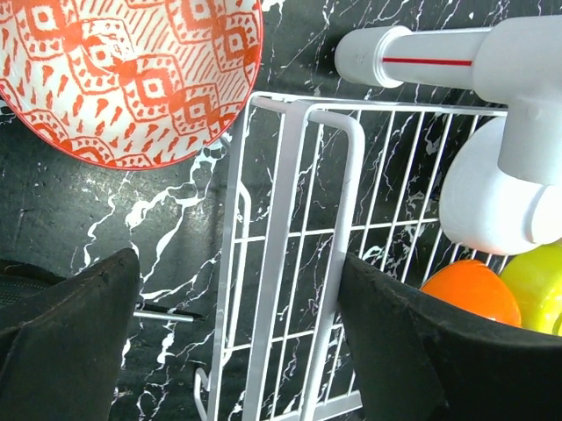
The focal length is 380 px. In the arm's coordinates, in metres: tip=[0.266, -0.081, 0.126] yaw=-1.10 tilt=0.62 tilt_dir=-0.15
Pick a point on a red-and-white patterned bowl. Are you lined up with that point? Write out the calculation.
Red-and-white patterned bowl: pixel (125, 74)
Where the gripper would land if lowered straight down: (169, 179)
Error right in the image ≈ -0.023 m
Error up in the image ≈ 0.065 m
Image right, in the arm's axes = (cos(yaw), sin(yaw)) = (cos(-1.10), sin(-1.10)) = (0.454, -0.891)
Image up, in the arm's axes = (-sin(yaw), cos(yaw)) = (0.891, 0.454)
Move = error right × image right + error up × image up = -0.023 × (0.454, -0.891) + 0.065 × (0.891, 0.454) = (0.047, 0.050) m
New position = tip + move = (0.266, -0.081) + (0.047, 0.050) = (0.313, -0.031) m
Distance to move = √(0.047² + 0.050²) = 0.069 m
Lined up (within 0.02 m)? 0.069 ≥ 0.02, so no
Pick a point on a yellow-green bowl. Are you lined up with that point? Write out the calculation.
Yellow-green bowl: pixel (551, 280)
Where the gripper would land if lowered straight down: (169, 179)
Error right in the image ≈ 0.320 m
Error up in the image ≈ -0.108 m
Image right, in the arm's axes = (cos(yaw), sin(yaw)) = (cos(-1.10), sin(-1.10)) = (0.454, -0.891)
Image up, in the arm's axes = (-sin(yaw), cos(yaw)) = (0.891, 0.454)
Move = error right × image right + error up × image up = 0.320 × (0.454, -0.891) + (-0.108) × (0.891, 0.454) = (0.049, -0.334) m
New position = tip + move = (0.266, -0.081) + (0.049, -0.334) = (0.315, -0.415) m
Distance to move = √(0.049² + (-0.334)²) = 0.338 m
Lined up (within 0.02 m)? 0.338 ≥ 0.02, so no
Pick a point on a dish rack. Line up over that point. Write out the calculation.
Dish rack: pixel (292, 385)
Where the gripper would land if lowered straight down: (169, 179)
Error right in the image ≈ 0.111 m
Error up in the image ≈ -0.228 m
Image right, in the arm's axes = (cos(yaw), sin(yaw)) = (cos(-1.10), sin(-1.10)) = (0.454, -0.891)
Image up, in the arm's axes = (-sin(yaw), cos(yaw)) = (0.891, 0.454)
Move = error right × image right + error up × image up = 0.111 × (0.454, -0.891) + (-0.228) × (0.891, 0.454) = (-0.153, -0.202) m
New position = tip + move = (0.266, -0.081) + (-0.153, -0.202) = (0.113, -0.283) m
Distance to move = √((-0.153)² + (-0.202)²) = 0.253 m
Lined up already (within 0.02 m)? 0.253 ≥ 0.02, so no
